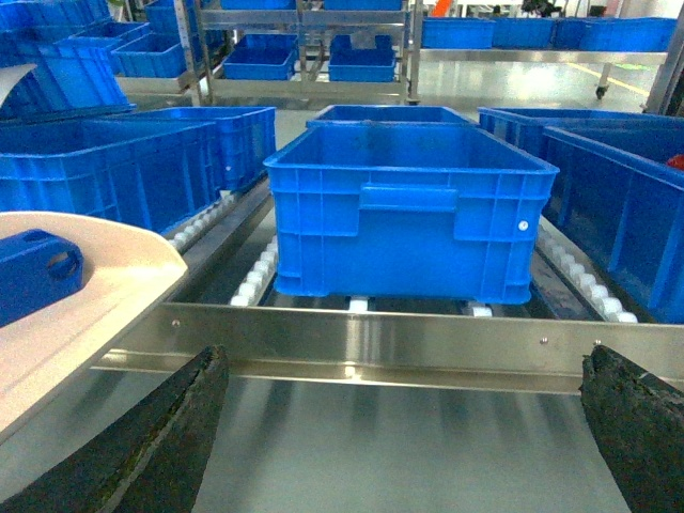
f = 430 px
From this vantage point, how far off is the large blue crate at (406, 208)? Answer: Approximately 465 mm.
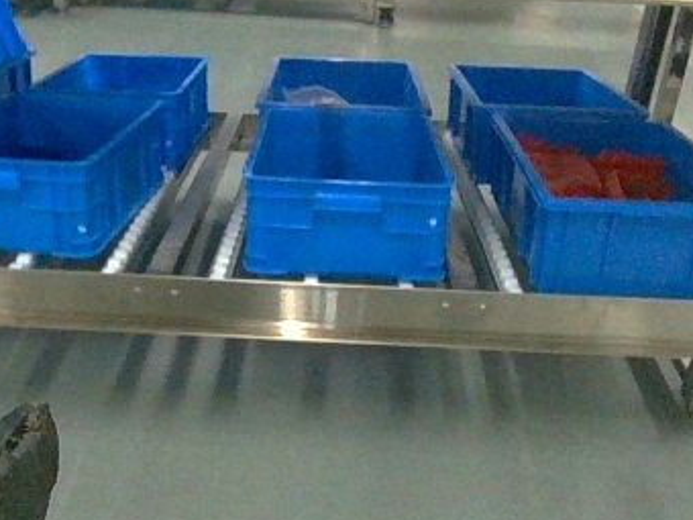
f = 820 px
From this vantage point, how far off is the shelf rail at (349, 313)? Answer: Approximately 1234 mm.
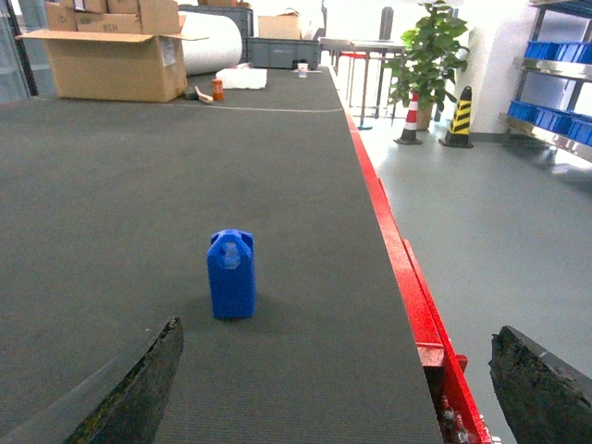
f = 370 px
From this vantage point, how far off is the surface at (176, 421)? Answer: Approximately 296 mm.
